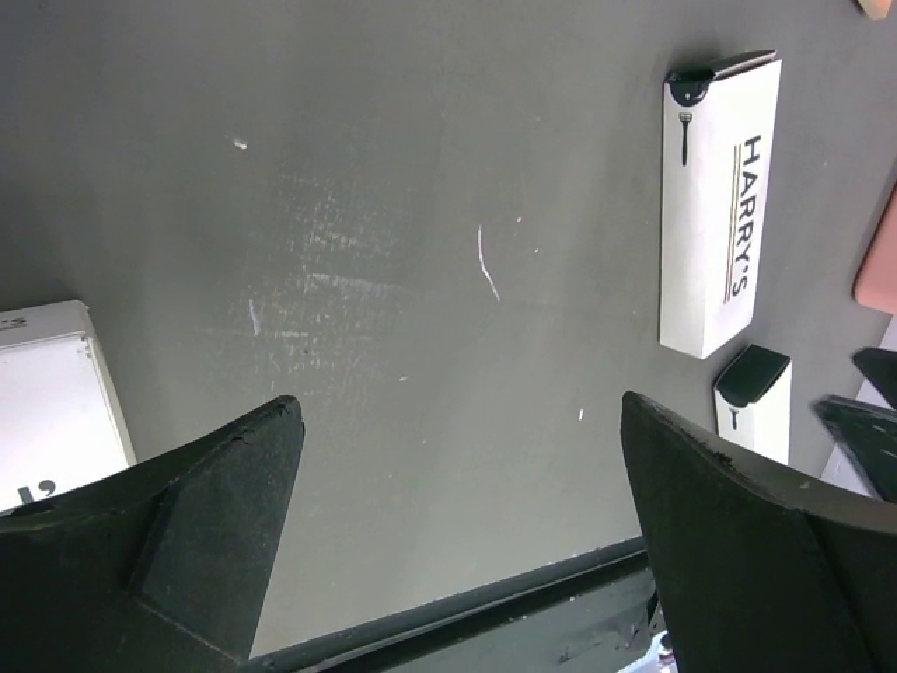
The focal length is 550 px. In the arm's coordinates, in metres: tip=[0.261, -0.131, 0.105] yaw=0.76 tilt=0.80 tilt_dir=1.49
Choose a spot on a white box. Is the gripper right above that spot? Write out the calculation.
White box: at (721, 101)
Spot straight below the gripper: (321, 320)
Error right in the image ≈ 0.203 m
Error up in the image ≈ 0.082 m
Image right, in the arm's axes = (cos(yaw), sin(yaw)) = (cos(0.76), sin(0.76)) = (0.725, 0.689)
Image up, in the arm's axes = (-sin(yaw), cos(yaw)) = (-0.689, 0.725)
Move = error right × image right + error up × image up = 0.203 × (0.725, 0.689) + 0.082 × (-0.689, 0.725) = (0.091, 0.199) m
Goal = tip + move = (0.261, -0.131) + (0.091, 0.199) = (0.352, 0.068) m
Distance to move = √(0.091² + 0.199²) = 0.219 m
Lined up (within 0.02 m)? 0.219 ≥ 0.02, so no
